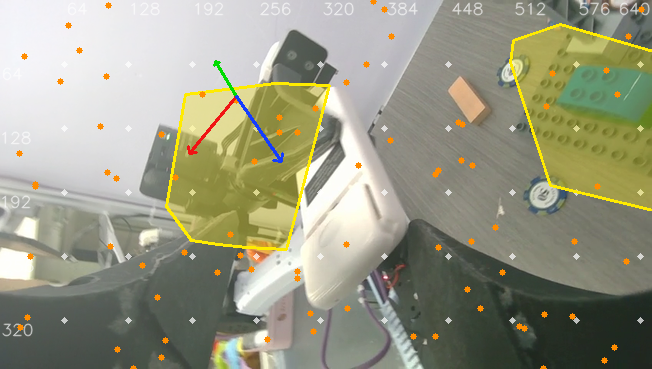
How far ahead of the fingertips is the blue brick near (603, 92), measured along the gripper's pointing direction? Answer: 13.5cm.
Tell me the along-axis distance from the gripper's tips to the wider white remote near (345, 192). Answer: 1.2cm.
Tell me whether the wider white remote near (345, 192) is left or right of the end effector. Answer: Right.
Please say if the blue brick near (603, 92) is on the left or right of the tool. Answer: Right.
